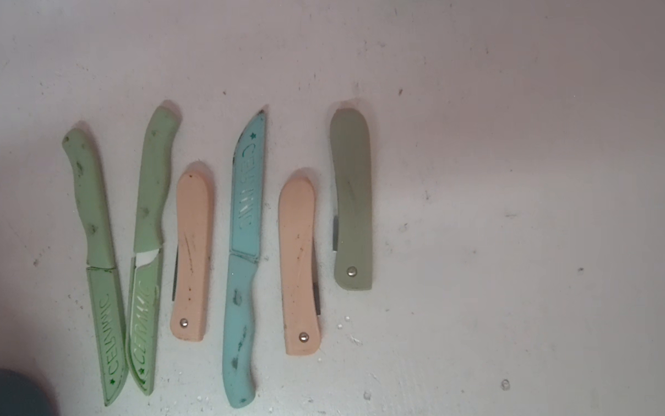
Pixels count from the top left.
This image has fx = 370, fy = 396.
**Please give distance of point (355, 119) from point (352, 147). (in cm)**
1.6 cm

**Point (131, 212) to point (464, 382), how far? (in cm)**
23.4 cm

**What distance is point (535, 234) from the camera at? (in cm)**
24.1 cm

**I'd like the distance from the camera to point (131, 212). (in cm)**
23.3 cm

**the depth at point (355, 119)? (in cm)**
23.8 cm

